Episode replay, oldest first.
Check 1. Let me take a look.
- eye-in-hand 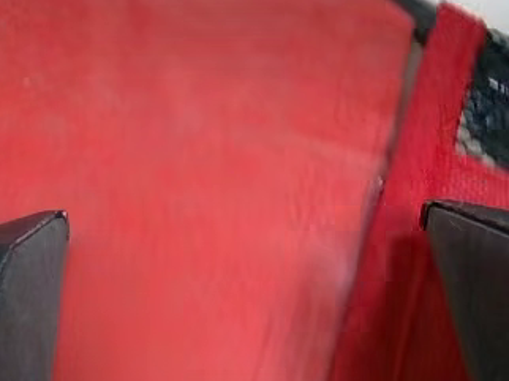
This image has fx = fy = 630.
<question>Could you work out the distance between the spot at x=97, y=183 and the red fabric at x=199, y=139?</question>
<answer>The distance separating the spot at x=97, y=183 and the red fabric at x=199, y=139 is roughly 2.3 cm.</answer>
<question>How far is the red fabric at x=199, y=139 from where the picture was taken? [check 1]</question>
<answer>The camera sees the red fabric at x=199, y=139 at a depth of 12.6 cm.</answer>
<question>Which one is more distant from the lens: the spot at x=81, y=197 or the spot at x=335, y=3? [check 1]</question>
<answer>As for the spot at x=81, y=197 and the spot at x=335, y=3, the farther away is the spot at x=335, y=3.</answer>
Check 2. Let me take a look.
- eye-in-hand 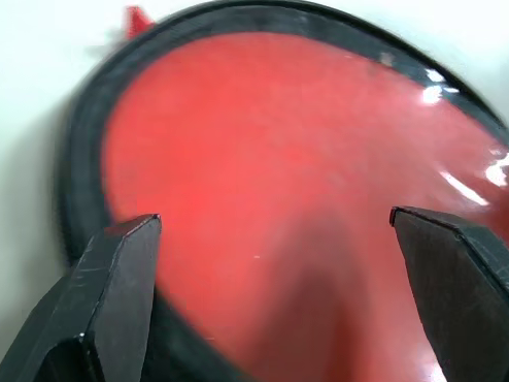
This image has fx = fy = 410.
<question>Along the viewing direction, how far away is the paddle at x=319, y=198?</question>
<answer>The scene depth at the paddle at x=319, y=198 is 14.0 cm.</answer>
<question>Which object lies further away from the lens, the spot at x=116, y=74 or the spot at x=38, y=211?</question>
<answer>Between the spot at x=116, y=74 and the spot at x=38, y=211, the more distant from the lens is the spot at x=116, y=74.</answer>
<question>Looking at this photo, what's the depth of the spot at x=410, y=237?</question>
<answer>From the lens, the spot at x=410, y=237 is about 9.9 cm away.</answer>
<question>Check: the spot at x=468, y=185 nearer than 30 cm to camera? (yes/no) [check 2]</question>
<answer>Yes.</answer>
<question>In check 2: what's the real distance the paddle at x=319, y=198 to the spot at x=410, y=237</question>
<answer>Taking depth into account, the paddle at x=319, y=198 and the spot at x=410, y=237 are 4.4 cm apart.</answer>
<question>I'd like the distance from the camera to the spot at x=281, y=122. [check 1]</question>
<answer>The camera is separated from the spot at x=281, y=122 by 13.0 cm.</answer>
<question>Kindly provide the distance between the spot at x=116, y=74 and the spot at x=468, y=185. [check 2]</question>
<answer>The spot at x=116, y=74 and the spot at x=468, y=185 sit about 15.0 cm from each other.</answer>
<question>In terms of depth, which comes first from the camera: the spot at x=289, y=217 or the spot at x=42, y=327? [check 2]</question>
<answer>Looking at the spot at x=289, y=217 and the spot at x=42, y=327, the camera sits closer to the spot at x=42, y=327.</answer>
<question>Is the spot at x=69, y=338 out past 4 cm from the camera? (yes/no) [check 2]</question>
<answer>Yes.</answer>
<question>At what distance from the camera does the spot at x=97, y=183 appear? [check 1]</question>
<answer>The camera is separated from the spot at x=97, y=183 by 11.7 cm.</answer>
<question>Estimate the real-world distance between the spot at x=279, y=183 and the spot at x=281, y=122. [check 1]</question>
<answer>Taking depth into account, the spot at x=279, y=183 and the spot at x=281, y=122 are 1.5 cm apart.</answer>
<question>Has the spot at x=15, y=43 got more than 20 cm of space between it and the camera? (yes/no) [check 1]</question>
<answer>No.</answer>
